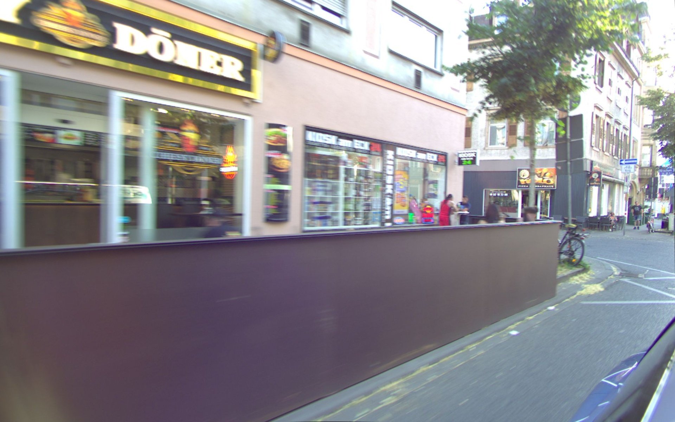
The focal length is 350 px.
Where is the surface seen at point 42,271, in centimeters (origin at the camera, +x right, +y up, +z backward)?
(-419, -89, -503)

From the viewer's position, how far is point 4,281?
15.4ft

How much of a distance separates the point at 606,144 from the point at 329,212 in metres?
24.3

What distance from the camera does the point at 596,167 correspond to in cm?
2156

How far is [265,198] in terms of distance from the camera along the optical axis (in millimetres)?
7118

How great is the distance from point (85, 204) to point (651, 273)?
41.7ft

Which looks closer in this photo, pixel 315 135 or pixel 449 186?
pixel 315 135

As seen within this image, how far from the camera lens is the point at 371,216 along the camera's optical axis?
9298 mm

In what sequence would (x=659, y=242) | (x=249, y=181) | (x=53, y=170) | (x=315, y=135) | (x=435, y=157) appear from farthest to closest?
(x=659, y=242) → (x=435, y=157) → (x=53, y=170) → (x=315, y=135) → (x=249, y=181)

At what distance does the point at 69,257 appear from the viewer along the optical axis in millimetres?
6062

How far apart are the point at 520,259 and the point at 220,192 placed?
6.88 m

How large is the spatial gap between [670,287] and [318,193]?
7.18 metres

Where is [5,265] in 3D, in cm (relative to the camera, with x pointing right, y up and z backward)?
(-440, -76, -468)

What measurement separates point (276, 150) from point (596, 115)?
23289 millimetres

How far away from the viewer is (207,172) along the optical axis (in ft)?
32.1

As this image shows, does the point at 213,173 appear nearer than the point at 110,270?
No

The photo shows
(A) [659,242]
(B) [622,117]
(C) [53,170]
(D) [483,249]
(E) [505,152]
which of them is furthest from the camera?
(B) [622,117]

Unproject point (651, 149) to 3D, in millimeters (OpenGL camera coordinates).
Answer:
(30220, 5250, -33097)

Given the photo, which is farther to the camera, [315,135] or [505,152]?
[505,152]

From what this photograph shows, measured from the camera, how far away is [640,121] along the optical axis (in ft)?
102

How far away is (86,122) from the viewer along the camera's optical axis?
18.8 ft

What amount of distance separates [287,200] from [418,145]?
482 centimetres

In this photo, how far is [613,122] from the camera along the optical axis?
2477 cm
